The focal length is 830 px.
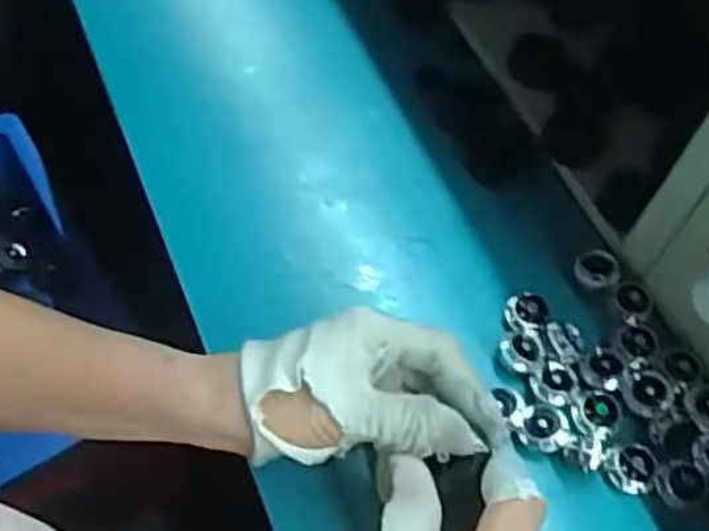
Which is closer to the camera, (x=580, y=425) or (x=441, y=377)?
(x=441, y=377)

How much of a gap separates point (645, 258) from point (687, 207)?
0.167 ft

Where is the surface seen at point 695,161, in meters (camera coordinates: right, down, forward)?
(0.165, -0.051, 0.409)

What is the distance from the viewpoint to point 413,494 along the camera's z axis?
1.180ft

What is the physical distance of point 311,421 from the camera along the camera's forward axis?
370 mm

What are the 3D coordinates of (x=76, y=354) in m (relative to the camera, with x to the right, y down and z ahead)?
(-0.136, 0.044, 0.399)

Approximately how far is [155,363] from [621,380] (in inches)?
9.66

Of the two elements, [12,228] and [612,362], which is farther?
[12,228]

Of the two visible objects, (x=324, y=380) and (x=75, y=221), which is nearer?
(x=324, y=380)

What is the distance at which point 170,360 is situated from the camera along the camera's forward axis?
38.8 cm

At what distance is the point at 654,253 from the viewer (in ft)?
1.500

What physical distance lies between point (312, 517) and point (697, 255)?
0.233 m

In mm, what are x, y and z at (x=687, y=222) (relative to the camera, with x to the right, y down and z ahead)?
(167, -22, 425)

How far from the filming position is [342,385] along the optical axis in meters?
0.366

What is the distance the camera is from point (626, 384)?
450 millimetres

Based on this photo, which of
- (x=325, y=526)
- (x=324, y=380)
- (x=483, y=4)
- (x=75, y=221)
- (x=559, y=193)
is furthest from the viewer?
(x=75, y=221)

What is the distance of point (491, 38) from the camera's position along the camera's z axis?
21.90 inches

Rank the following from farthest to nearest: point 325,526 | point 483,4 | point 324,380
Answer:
point 483,4 → point 325,526 → point 324,380

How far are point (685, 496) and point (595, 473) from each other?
46 millimetres

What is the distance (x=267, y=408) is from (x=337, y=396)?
0.102 feet

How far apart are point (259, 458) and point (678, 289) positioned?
9.24 inches

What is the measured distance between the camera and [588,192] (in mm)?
510

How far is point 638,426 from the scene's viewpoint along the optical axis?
0.441m
